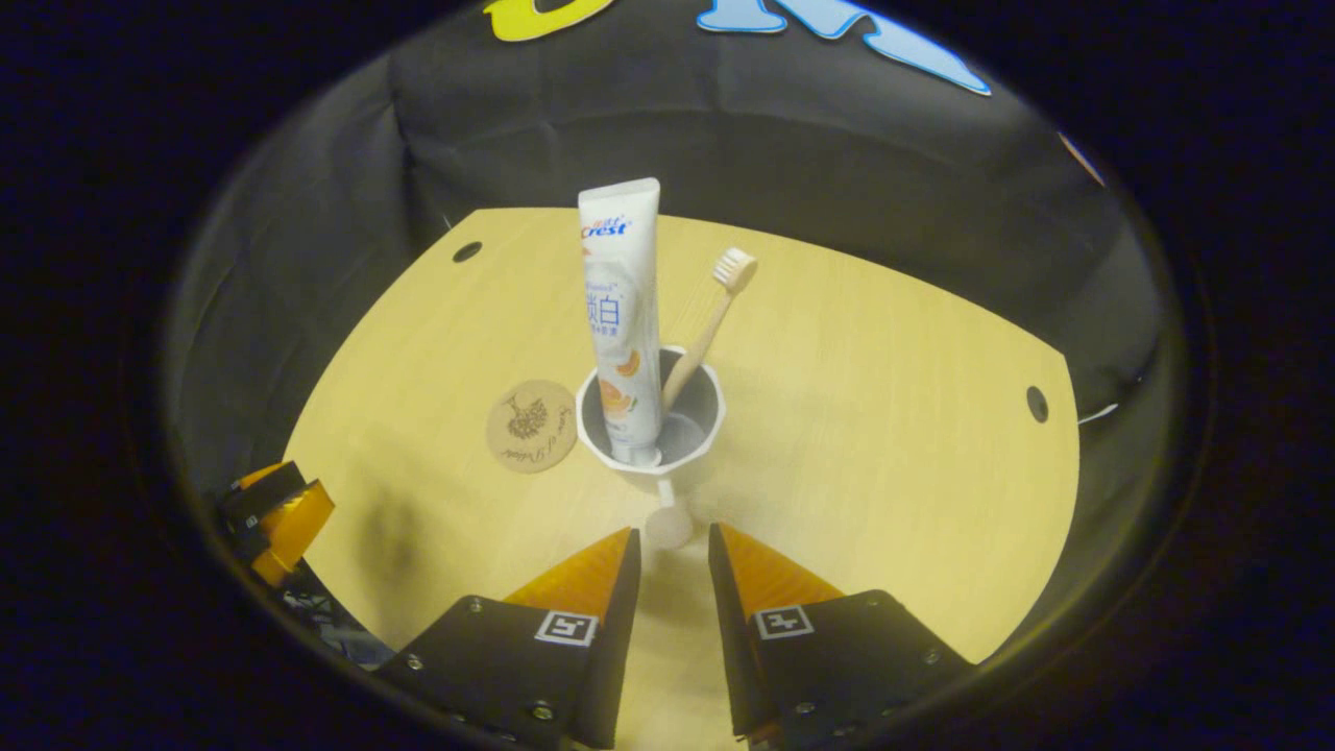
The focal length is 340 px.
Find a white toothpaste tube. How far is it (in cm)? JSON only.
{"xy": [619, 207], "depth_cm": 12.8}
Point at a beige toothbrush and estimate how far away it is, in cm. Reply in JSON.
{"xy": [734, 269], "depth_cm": 14.1}
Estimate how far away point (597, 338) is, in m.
0.152
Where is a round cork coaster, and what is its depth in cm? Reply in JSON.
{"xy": [530, 424], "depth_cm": 28.4}
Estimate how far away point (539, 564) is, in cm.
22.0
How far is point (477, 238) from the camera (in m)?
0.480
